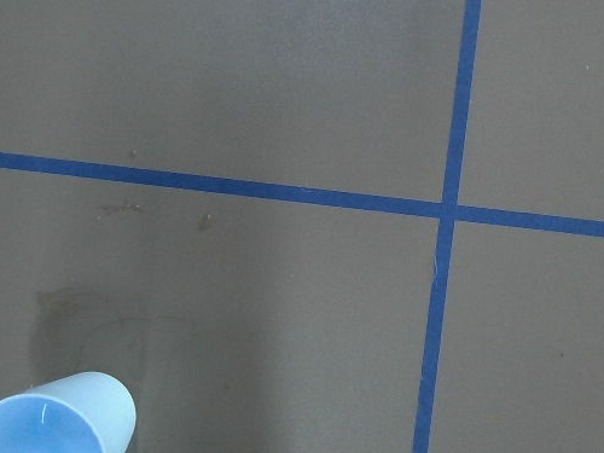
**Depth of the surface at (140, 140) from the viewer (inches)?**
14.1 in

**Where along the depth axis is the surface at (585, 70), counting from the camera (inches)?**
14.0 in

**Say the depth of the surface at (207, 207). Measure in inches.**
14.2 in

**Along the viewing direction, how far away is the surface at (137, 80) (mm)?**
358 mm

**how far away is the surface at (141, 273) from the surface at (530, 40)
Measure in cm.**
29.2 cm

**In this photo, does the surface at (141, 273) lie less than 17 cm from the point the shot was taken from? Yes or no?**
No

